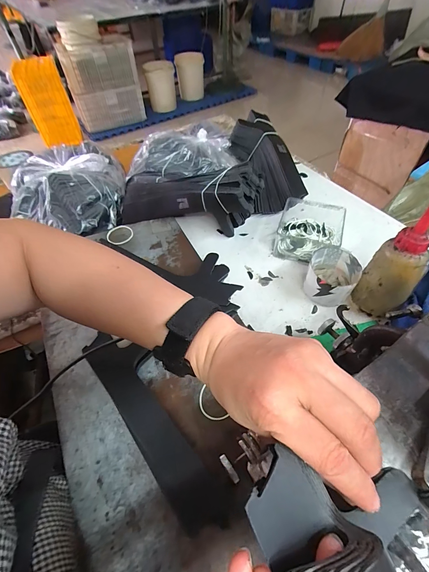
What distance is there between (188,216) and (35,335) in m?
0.367

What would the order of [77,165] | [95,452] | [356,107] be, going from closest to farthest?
1. [95,452]
2. [77,165]
3. [356,107]

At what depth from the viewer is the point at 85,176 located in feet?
1.775

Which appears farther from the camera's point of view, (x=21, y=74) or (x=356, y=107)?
(x=21, y=74)

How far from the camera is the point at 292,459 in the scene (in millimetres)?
140

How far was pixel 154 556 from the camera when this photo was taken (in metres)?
0.246

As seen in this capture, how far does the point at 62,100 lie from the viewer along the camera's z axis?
2071mm

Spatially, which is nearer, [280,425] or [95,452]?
[280,425]

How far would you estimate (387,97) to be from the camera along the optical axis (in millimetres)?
1234

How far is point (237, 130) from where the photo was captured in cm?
54.3

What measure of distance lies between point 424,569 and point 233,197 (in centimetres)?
40.0

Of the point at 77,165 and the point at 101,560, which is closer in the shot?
the point at 101,560

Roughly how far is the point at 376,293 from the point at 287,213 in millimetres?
241

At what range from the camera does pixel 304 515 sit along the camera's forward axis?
13.1 centimetres

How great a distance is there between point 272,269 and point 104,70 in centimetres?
255.9

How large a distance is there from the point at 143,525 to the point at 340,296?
338 millimetres

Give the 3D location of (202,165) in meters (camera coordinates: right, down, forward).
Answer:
(-0.025, -0.253, 0.580)

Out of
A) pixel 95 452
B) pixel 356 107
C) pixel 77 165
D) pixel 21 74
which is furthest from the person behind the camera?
pixel 21 74

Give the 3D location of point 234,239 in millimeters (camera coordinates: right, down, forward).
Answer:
(35, -82, 490)

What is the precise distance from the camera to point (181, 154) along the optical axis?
57.1 centimetres

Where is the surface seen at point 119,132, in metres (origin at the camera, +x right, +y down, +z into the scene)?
(-0.860, -1.383, 2.496)

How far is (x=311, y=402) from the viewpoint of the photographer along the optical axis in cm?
14.2

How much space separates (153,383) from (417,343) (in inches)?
10.76
